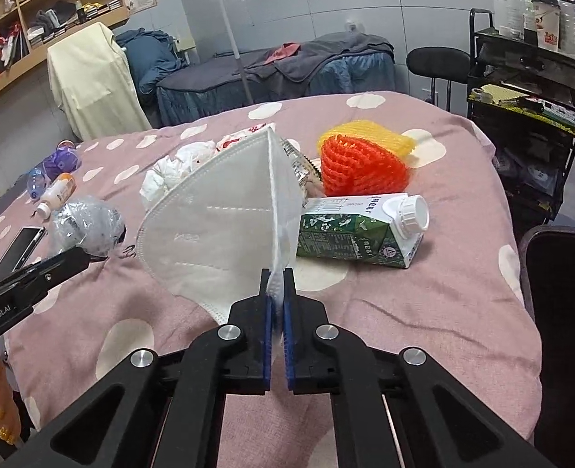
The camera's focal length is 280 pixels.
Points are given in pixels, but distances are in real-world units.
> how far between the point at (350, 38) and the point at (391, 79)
around 9.8 in
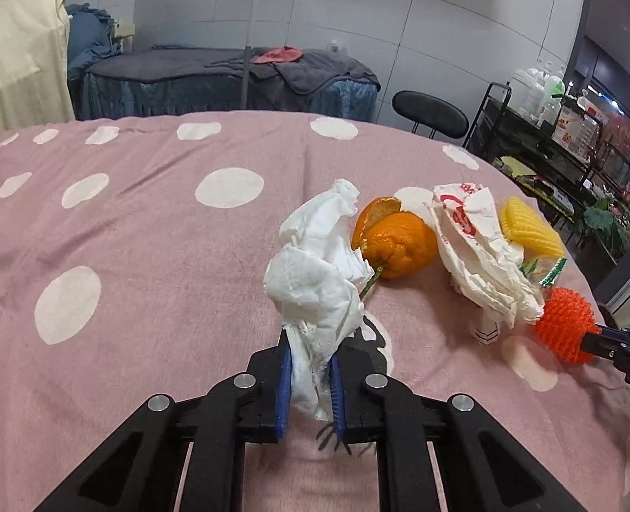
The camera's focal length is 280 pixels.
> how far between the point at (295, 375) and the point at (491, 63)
around 53.4 in
